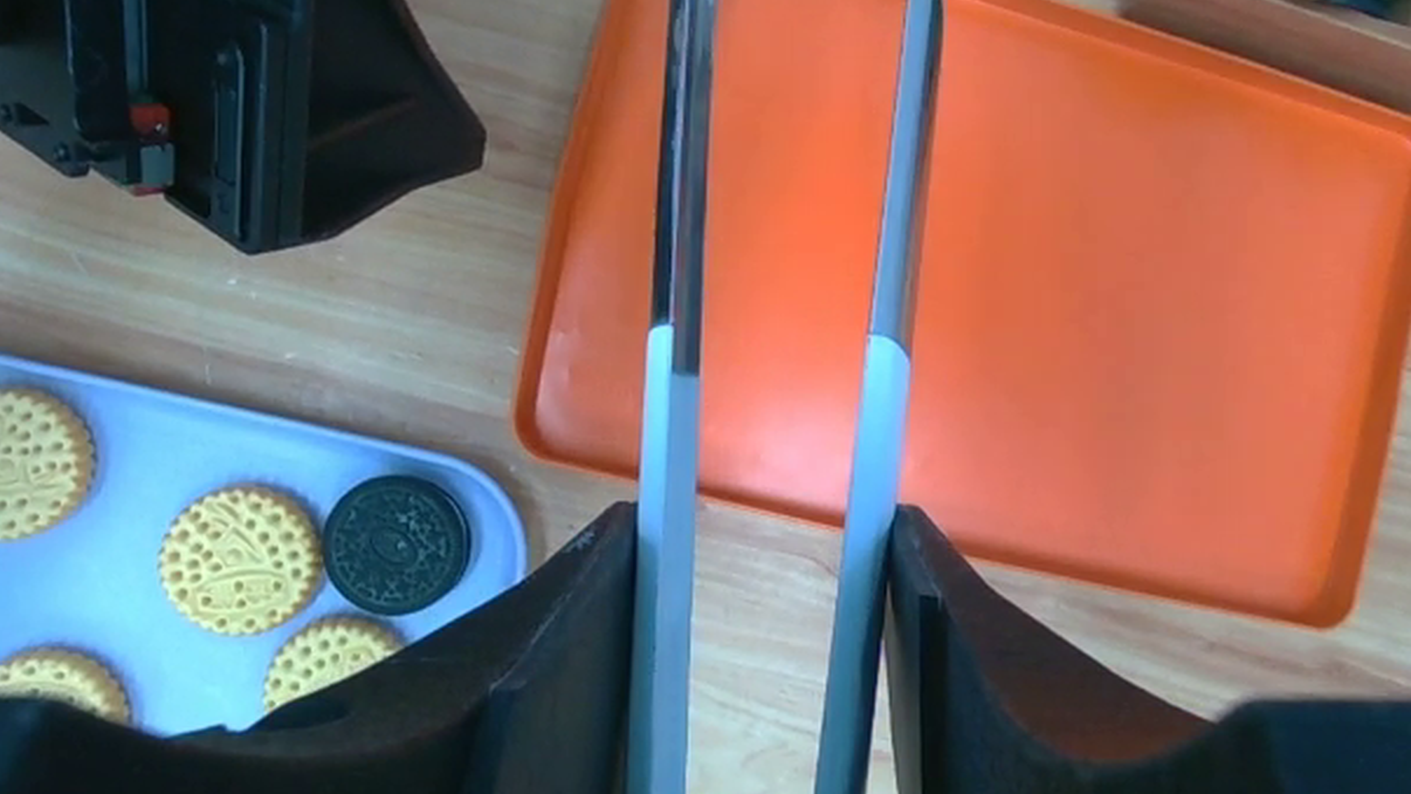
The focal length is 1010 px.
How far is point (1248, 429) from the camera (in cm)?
39.0
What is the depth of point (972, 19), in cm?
37.2
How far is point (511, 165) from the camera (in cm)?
34.7
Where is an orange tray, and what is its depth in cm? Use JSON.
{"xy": [1185, 204], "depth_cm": 38.5}
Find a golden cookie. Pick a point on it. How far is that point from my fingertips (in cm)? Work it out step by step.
Where the fingertips would meet: at (767, 530), depth: about 14.9 cm
Golden cookie: at (8, 448), depth: about 31.2 cm
Forward = object depth - fingertip depth = 31.2 - 14.9 = 16.3 cm
Right of the fingertips: about -24.5 cm
Down from the fingertips: about -0.3 cm
Total distance = sqrt(forward^2 + right^2 + down^2) = sqrt(16.3^2 + (-24.5)^2 + (-0.3)^2) = 29.4 cm
